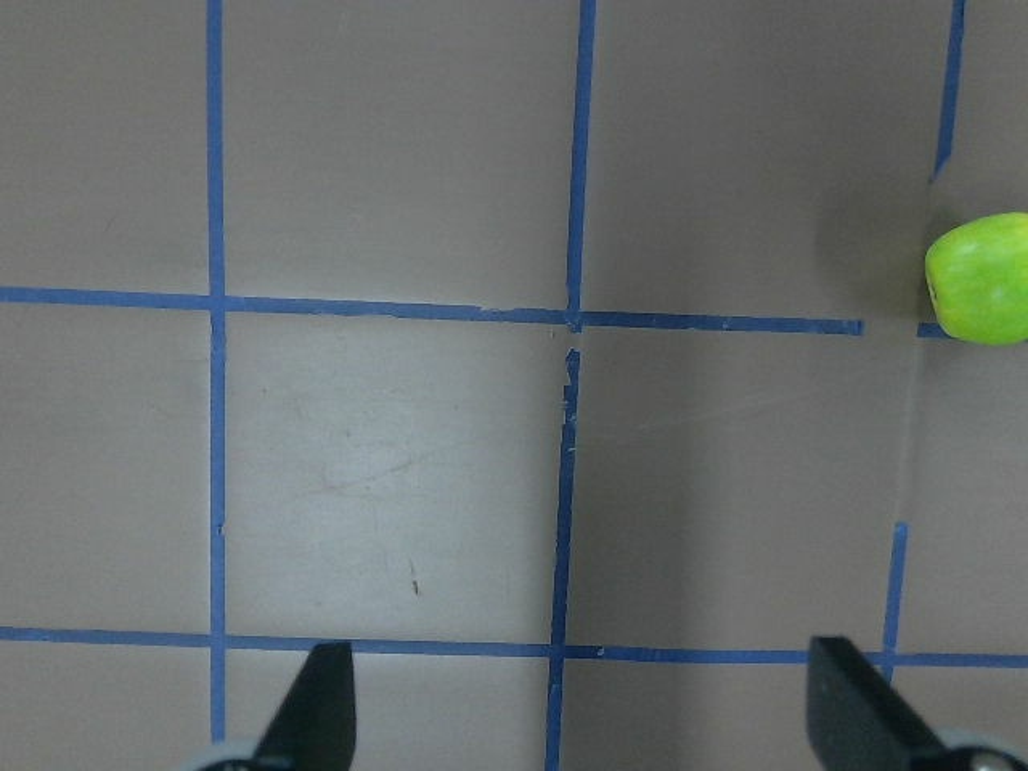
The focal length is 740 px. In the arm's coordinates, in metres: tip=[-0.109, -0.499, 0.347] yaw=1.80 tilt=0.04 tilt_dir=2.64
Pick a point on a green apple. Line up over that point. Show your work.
Green apple: at (975, 265)
Spot straight below the gripper: (525, 431)
Error right in the picture ≈ 0.277 m
Error up in the picture ≈ 0.103 m
Picture right, in the arm's axes = (cos(yaw), sin(yaw)) = (cos(1.80), sin(1.80)) = (-0.227, 0.974)
Picture up, in the arm's axes = (-sin(yaw), cos(yaw)) = (-0.974, -0.227)
Move = error right × picture right + error up × picture up = 0.277 × (-0.227, 0.974) + 0.103 × (-0.974, -0.227) = (-0.163, 0.246) m
Target = tip + move = (-0.109, -0.499) + (-0.163, 0.246) = (-0.272, -0.253) m
Length of the move = √((-0.163)² + 0.246²) = 0.295 m
Already lined up (within 0.02 m)? 0.295 ≥ 0.02, so no
